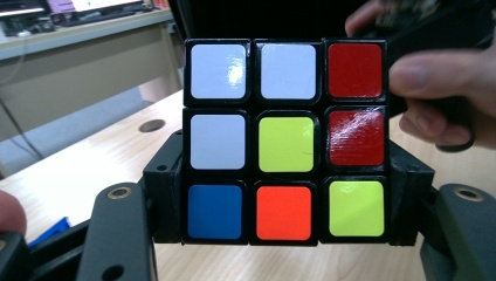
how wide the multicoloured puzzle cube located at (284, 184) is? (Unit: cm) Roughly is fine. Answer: The multicoloured puzzle cube located at (284, 184): about 6 cm.
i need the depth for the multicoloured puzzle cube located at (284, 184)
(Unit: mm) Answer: Maybe 77 mm.
